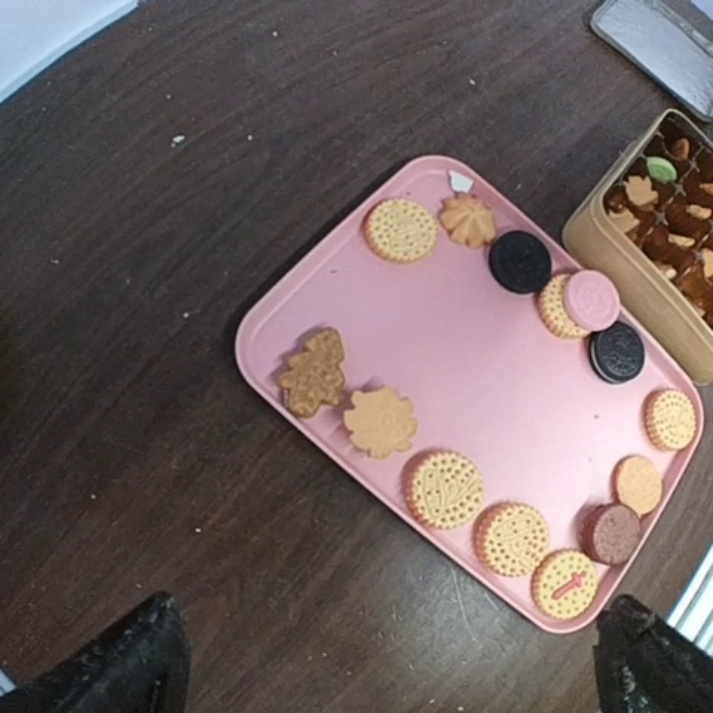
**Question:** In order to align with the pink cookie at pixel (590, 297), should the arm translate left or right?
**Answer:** right

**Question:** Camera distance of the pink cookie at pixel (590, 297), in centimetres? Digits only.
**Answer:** 33.3

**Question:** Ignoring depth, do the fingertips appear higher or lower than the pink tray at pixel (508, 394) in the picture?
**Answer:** lower

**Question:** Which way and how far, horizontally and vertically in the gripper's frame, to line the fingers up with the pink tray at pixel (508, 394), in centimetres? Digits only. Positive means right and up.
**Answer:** 7.7, -6.1

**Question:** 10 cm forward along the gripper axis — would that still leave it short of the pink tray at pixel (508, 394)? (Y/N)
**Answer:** Y

